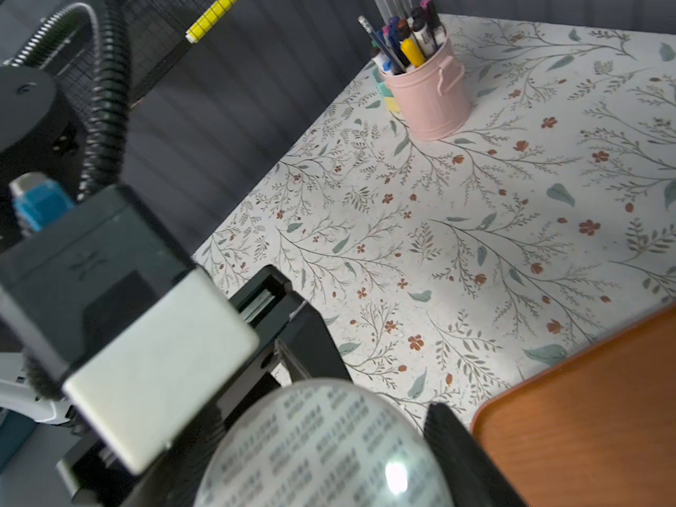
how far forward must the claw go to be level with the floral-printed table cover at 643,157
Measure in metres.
0.279 metres

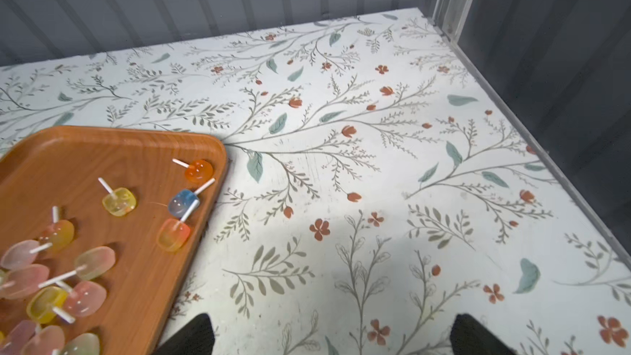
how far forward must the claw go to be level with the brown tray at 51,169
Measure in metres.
0.150 metres

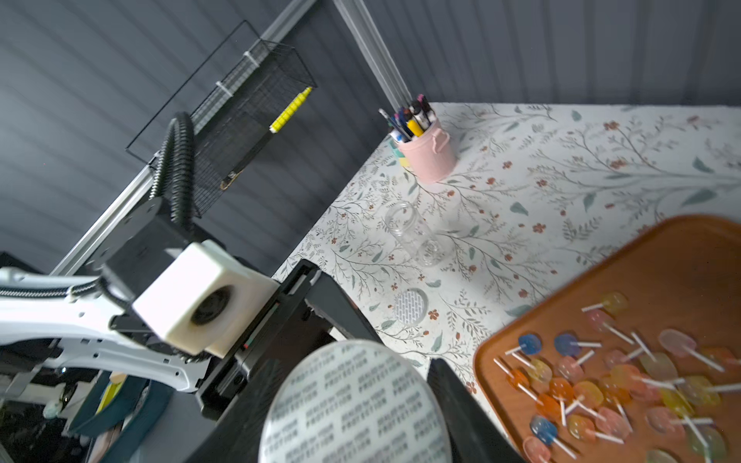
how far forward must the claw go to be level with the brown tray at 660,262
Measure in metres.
0.183 metres

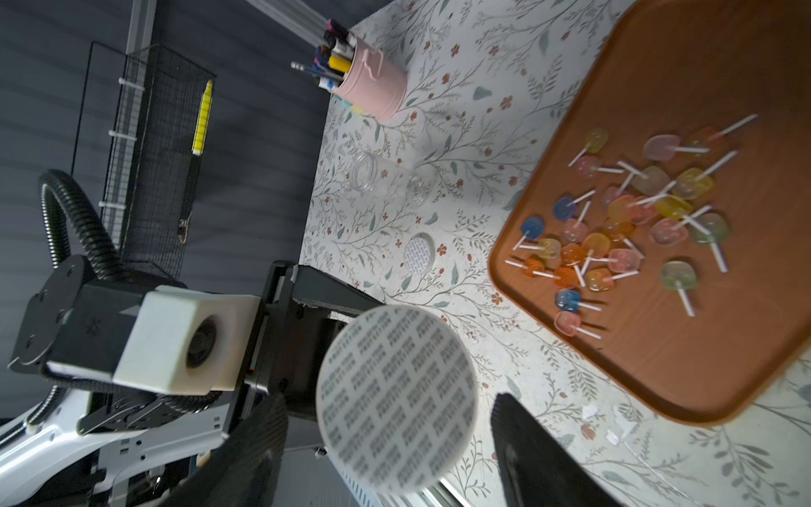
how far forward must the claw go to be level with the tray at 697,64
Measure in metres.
0.219 metres

